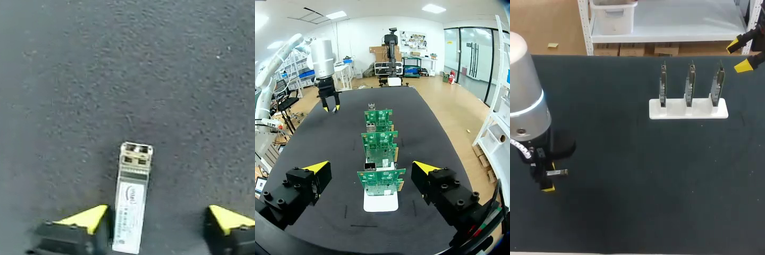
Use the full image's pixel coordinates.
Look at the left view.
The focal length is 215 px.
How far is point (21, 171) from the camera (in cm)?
9.6
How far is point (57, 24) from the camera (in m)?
0.10
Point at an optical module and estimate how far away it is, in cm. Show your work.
Position in the image: (128, 199)
Edge pixels: (115, 196), (146, 199)
Apparent size = √((146 - 115)² + (199 - 196)²) = 31 px
Physical size ≈ 1.4 cm
Depth = focal length × physical size / apparent size = 215 × 1.4 / 31 = 9.7 cm
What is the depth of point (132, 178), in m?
0.09
